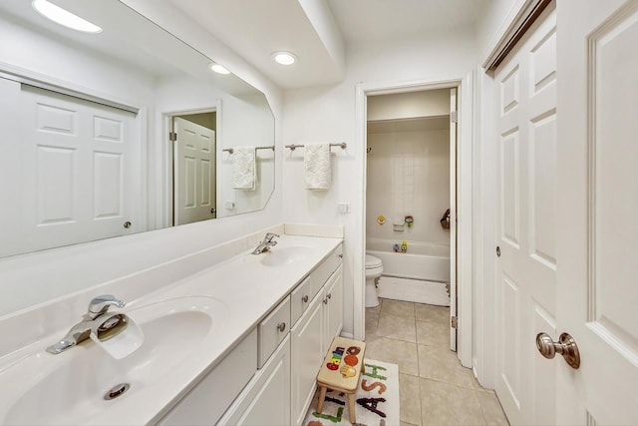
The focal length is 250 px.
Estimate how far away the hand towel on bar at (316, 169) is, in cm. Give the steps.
Edge pixels: (316, 143), (318, 189)
True size ≈ 36.0 cm
Apparent size = √((318 - 316)² + (189 - 143)²) = 46 px
Distance = focal length × true size / apparent size = 250 × 36.0 / 46 = 195.7 cm
